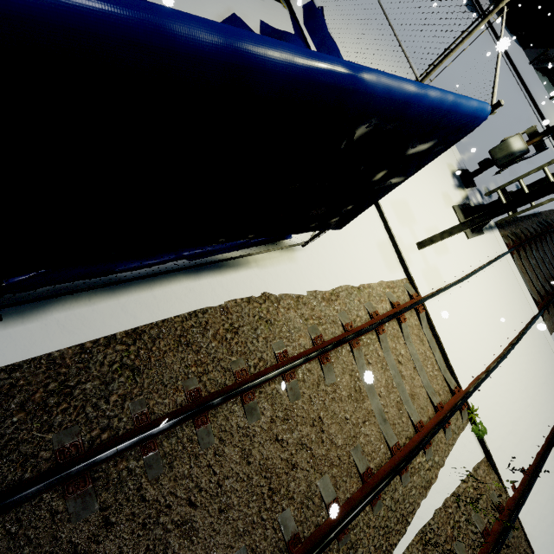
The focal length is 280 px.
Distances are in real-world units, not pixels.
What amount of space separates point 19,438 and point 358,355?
4.41m

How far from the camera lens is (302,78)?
1257 millimetres

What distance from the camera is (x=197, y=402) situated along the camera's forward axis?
131 inches

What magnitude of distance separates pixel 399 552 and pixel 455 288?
17.6 feet

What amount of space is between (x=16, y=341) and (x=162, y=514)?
7.71 feet

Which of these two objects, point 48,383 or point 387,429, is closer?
point 48,383

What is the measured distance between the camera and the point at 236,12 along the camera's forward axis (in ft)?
20.6

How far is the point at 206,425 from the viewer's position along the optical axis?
3.30 m

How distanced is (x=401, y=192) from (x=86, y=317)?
7.06 metres

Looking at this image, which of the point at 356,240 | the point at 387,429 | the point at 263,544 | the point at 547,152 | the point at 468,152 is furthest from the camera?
the point at 547,152

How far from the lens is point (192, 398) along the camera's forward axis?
329cm

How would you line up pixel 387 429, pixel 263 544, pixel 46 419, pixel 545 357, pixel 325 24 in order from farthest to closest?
1. pixel 545 357
2. pixel 325 24
3. pixel 387 429
4. pixel 263 544
5. pixel 46 419

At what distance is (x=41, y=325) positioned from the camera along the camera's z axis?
118 inches

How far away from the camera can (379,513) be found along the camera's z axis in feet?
13.5

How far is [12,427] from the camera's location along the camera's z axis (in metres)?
2.59

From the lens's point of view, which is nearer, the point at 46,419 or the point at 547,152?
the point at 46,419

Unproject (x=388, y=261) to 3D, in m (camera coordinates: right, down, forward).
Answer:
(2.47, -0.34, 6.16)

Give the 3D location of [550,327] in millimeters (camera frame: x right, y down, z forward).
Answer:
(9257, 1711, 9359)

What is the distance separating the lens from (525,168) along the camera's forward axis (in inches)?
539

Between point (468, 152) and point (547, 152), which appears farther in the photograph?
point (547, 152)

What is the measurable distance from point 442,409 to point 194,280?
523cm

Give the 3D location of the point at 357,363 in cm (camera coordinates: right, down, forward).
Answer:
(137, 149, 475)

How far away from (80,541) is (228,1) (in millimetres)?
9475
